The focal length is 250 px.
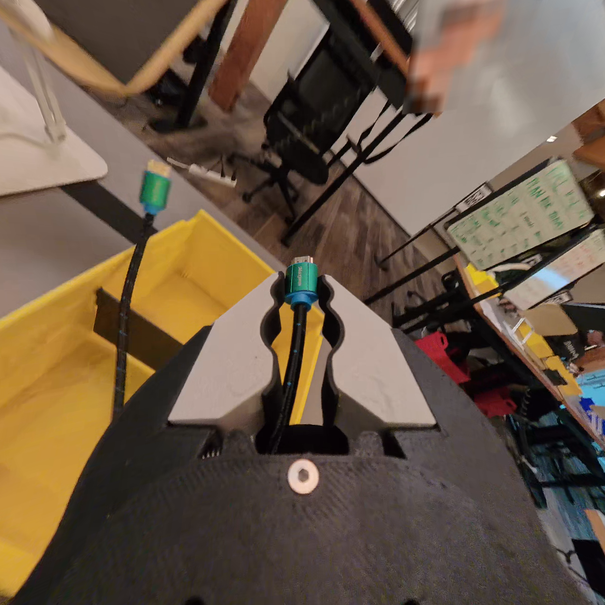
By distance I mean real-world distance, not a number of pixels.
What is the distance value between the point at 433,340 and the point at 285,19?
375.5 cm

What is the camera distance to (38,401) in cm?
20.7

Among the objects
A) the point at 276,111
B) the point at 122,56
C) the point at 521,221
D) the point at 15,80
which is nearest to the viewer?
the point at 122,56

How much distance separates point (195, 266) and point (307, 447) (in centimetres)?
26.0

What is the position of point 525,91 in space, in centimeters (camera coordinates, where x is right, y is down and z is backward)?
(272.1, -257.4, -310.2)

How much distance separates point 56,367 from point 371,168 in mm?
4496

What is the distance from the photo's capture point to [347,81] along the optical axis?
1688 mm

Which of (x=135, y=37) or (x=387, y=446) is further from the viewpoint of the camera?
(x=135, y=37)

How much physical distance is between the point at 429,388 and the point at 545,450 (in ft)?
14.78

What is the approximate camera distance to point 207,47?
1.43 m

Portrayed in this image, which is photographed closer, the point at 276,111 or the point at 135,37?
the point at 135,37

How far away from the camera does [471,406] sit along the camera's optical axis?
0.221 ft

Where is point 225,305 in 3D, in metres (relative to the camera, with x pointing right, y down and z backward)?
(-0.113, 0.005, -0.373)

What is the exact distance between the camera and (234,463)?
51 millimetres

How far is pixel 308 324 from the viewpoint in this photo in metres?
0.35

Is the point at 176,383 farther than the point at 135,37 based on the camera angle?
No

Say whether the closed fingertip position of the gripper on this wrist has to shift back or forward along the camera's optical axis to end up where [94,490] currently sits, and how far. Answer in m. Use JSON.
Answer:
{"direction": "back", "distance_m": 0.102}

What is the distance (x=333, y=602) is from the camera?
36 mm

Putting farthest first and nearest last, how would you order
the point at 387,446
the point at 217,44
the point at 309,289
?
the point at 217,44 → the point at 309,289 → the point at 387,446

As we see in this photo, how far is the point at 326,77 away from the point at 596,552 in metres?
2.60

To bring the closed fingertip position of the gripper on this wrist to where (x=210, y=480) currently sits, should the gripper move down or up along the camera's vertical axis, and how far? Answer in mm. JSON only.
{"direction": "down", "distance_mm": 49}

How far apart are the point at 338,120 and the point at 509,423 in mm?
3840

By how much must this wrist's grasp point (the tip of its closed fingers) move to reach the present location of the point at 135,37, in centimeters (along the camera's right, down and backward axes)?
(-14.0, -20.5, -5.8)

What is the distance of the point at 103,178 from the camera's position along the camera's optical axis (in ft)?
1.16

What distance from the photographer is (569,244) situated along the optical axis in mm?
834

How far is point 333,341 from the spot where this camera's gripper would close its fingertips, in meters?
0.06

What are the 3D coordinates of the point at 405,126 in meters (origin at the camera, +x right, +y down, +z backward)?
(1.365, -2.339, -3.379)
